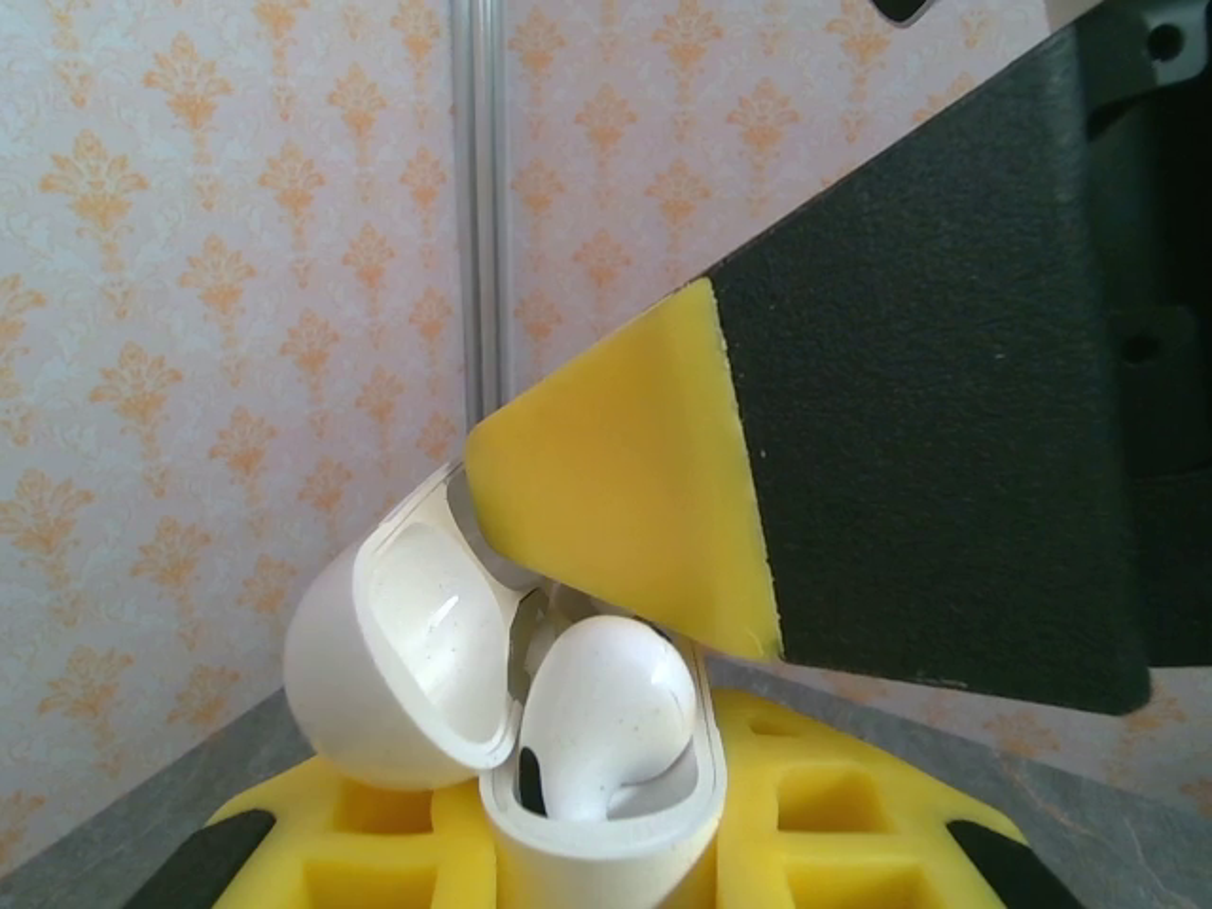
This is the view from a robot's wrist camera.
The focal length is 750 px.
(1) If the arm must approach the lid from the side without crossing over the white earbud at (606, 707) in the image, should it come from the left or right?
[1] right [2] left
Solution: 2
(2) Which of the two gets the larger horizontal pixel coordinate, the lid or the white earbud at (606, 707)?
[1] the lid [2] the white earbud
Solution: 2
